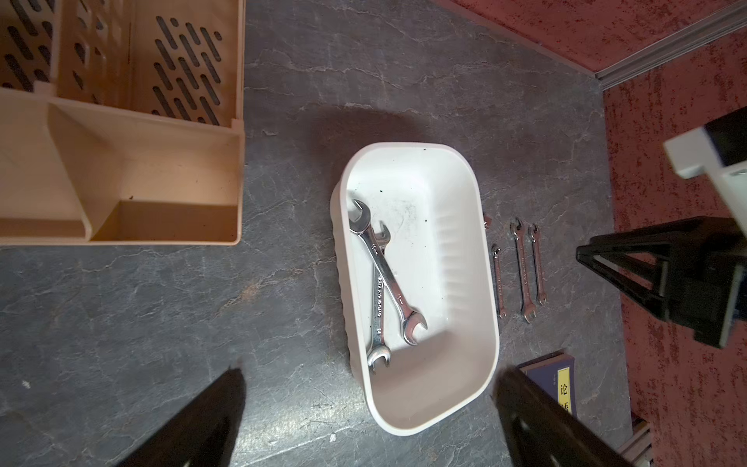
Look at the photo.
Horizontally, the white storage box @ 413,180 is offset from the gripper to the right.
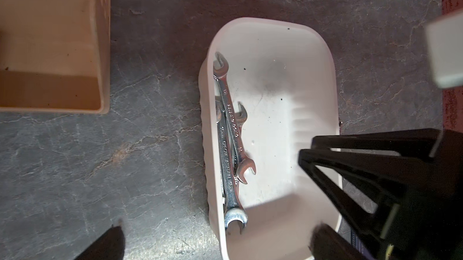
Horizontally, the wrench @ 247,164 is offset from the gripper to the right.
